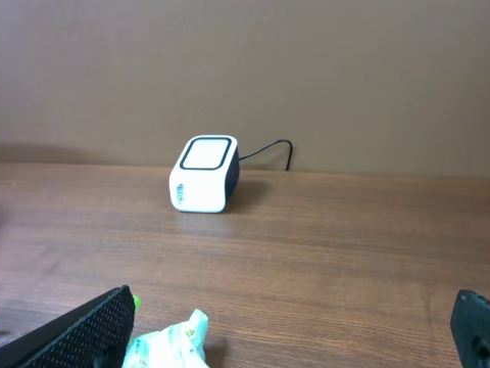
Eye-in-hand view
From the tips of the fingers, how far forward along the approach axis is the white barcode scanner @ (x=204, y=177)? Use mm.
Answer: 378 mm.
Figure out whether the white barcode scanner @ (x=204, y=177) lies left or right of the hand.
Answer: Left.
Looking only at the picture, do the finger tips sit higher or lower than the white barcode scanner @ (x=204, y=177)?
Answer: Lower.
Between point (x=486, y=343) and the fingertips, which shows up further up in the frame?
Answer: The fingertips.
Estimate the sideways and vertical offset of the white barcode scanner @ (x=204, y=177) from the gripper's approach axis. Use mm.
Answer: Left: 134 mm, down: 126 mm.
